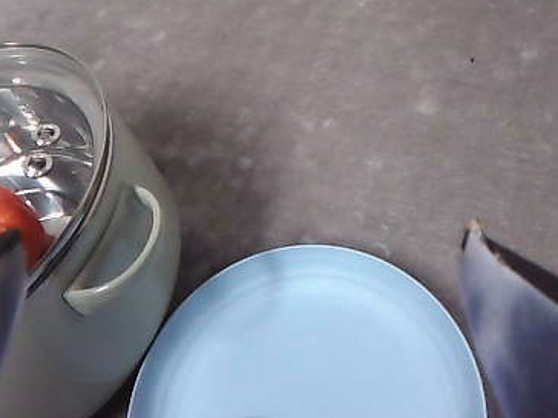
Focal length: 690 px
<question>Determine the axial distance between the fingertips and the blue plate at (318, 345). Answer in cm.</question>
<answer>I'd say 22.7 centimeters.</answer>
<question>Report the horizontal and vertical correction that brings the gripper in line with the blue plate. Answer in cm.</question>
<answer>Roughly 4.6 centimeters to the right and 21.2 centimeters down.</answer>
